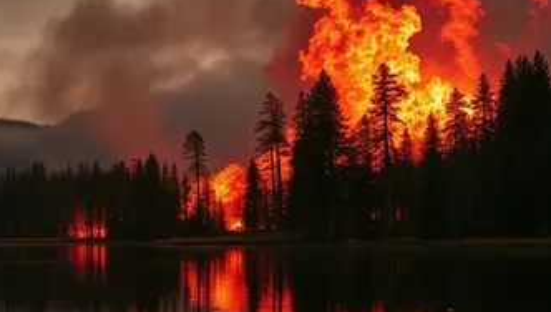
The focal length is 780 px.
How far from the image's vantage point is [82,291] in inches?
2163

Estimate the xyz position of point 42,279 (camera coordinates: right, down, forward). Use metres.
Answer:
(-20.39, 10.84, 66.61)

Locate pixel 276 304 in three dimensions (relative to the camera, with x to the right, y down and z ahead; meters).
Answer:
(0.03, 8.43, 44.43)

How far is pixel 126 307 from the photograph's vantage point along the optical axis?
4445 cm

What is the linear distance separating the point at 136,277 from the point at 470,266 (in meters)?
28.9

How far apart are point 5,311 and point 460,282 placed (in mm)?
29959

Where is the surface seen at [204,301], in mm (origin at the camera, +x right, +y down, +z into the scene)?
(-4260, 8804, 47016)

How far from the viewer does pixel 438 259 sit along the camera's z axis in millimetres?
80314

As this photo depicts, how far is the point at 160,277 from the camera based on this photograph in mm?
66243

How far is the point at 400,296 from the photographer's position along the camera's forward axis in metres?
47.2

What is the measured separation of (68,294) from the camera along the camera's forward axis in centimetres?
5238

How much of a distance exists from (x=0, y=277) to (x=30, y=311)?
90.9 feet

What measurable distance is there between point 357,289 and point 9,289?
25634mm

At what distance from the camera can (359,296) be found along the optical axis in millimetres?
47315

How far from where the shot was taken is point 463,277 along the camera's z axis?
58.2m

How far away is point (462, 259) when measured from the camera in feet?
261
